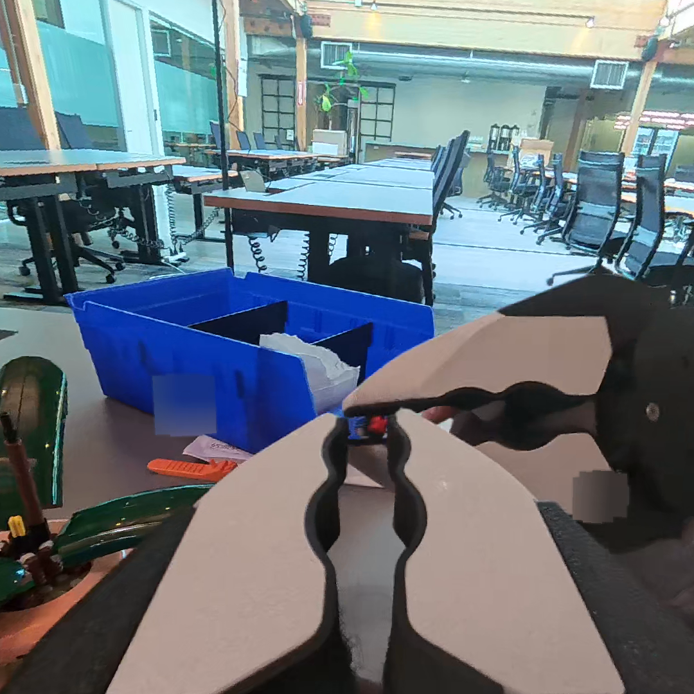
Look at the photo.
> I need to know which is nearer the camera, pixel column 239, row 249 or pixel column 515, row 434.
Pixel column 515, row 434
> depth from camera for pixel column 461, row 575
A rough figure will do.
~7 cm
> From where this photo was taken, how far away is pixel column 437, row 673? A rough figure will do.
~6 cm
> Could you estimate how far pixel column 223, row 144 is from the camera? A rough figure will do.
~210 cm
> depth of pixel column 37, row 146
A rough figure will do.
~381 cm
